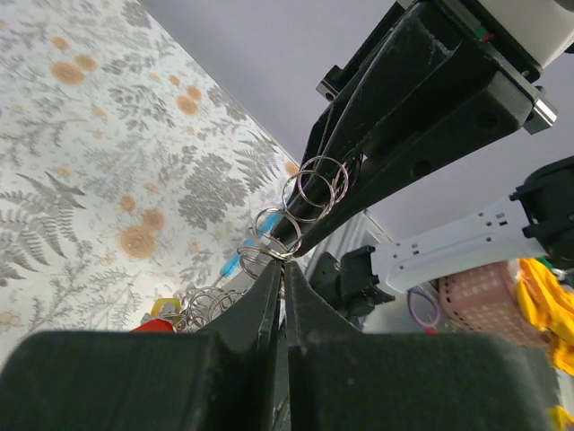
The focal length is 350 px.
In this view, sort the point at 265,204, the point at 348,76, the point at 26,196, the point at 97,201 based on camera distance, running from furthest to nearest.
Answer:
the point at 265,204 → the point at 97,201 → the point at 26,196 → the point at 348,76

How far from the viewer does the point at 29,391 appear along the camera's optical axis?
3.1 centimetres

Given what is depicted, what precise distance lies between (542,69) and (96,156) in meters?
0.486

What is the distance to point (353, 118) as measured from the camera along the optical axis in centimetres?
15.5

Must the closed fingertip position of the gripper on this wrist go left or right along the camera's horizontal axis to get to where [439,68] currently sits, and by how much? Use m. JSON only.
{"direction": "right", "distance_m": 0.063}

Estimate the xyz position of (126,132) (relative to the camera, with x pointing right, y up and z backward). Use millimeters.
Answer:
(-239, 129, -510)

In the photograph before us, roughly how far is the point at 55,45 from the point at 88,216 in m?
0.274

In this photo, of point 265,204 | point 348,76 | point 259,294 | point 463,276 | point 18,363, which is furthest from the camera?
point 463,276

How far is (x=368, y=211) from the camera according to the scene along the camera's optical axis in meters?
0.845

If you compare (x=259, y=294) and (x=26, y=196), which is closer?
(x=259, y=294)

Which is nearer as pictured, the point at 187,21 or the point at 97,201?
the point at 97,201

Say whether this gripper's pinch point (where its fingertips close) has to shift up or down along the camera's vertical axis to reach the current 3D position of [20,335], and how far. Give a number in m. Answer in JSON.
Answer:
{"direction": "down", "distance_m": 0.093}

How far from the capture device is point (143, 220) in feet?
1.535

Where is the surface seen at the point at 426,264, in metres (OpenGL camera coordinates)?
(0.171, -0.055, -0.434)

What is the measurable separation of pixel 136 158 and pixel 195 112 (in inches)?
6.45

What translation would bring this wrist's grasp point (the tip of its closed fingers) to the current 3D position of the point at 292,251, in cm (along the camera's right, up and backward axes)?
(0.6, 0.2, -2.9)

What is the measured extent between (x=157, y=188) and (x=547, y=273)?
826 millimetres

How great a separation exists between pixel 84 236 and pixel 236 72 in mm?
487

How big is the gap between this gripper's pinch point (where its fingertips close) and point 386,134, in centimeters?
7.8

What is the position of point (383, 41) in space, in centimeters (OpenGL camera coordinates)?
(4.0, 7.6, -14.8)

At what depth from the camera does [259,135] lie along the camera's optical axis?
0.707 meters

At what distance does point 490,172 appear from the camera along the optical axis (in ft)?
2.254

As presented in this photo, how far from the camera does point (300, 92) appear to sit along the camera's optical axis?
724 mm

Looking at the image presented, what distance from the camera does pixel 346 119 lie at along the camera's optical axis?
0.511ft

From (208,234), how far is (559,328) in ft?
2.422

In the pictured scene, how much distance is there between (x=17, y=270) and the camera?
355 mm

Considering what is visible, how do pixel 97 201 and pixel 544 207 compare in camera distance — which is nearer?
pixel 544 207
